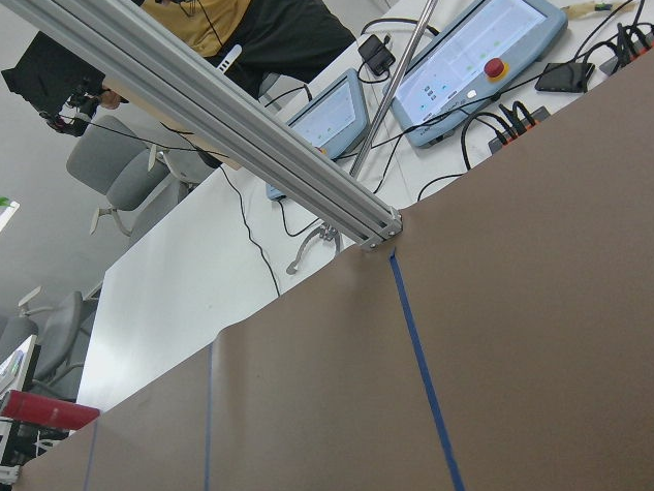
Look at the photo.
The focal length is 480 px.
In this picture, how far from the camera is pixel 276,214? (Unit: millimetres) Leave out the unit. 1092
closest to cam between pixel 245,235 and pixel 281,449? pixel 281,449
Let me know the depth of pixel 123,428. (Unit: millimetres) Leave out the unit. 944
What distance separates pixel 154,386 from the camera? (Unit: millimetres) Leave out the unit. 931
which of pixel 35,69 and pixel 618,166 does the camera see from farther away pixel 35,69
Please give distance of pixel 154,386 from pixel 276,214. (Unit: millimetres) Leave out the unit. 439
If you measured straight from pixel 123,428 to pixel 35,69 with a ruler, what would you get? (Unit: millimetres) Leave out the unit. 798
